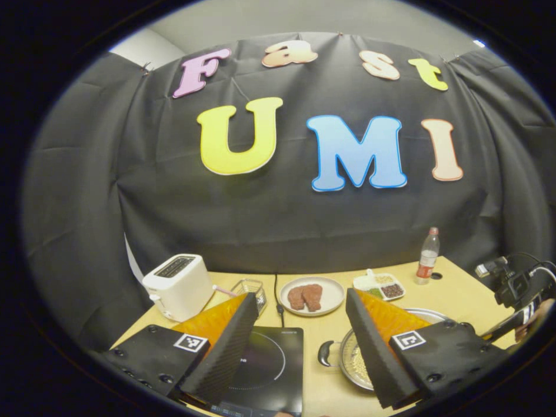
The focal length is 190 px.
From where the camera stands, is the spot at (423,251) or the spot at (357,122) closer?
The spot at (423,251)

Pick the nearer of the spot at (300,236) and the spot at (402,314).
The spot at (402,314)

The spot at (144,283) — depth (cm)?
About 40.8 centimetres

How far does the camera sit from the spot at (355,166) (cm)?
About 61.3 centimetres

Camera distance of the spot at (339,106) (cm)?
About 57.9 centimetres

